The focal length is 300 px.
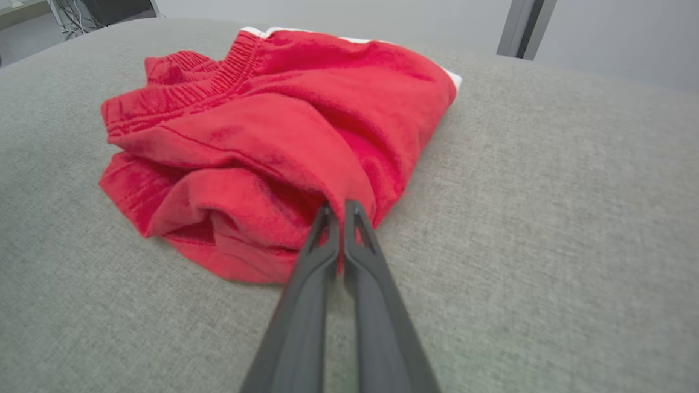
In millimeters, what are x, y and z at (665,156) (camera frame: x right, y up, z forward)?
(183, 23, 165)

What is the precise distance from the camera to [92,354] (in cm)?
10.6

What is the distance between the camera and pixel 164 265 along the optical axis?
0.414 feet

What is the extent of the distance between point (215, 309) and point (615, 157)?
21.9 centimetres

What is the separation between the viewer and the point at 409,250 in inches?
4.92

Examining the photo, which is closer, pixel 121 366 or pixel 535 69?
pixel 121 366

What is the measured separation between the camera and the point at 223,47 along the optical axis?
0.985 ft

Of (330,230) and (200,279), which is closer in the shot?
(330,230)

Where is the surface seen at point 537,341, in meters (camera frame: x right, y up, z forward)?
(0.065, -0.050, 0.101)

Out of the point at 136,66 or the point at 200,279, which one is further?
the point at 136,66

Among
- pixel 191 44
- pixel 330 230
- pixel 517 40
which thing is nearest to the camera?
pixel 330 230

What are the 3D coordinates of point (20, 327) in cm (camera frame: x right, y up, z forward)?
(-13.9, -5.6, 11.4)

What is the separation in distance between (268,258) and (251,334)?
0.031m

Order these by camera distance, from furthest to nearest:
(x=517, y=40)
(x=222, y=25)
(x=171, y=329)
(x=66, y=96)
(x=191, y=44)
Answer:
(x=517, y=40)
(x=222, y=25)
(x=191, y=44)
(x=66, y=96)
(x=171, y=329)

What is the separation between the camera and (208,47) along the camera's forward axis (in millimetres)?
301

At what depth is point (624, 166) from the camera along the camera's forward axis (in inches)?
6.24

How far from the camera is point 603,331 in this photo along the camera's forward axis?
10.2 centimetres

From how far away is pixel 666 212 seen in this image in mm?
136

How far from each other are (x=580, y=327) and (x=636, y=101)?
213 mm

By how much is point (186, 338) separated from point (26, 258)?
0.103 metres

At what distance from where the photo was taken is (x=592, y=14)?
436 mm

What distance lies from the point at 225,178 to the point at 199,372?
0.069 m

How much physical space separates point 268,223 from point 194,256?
5.1 centimetres
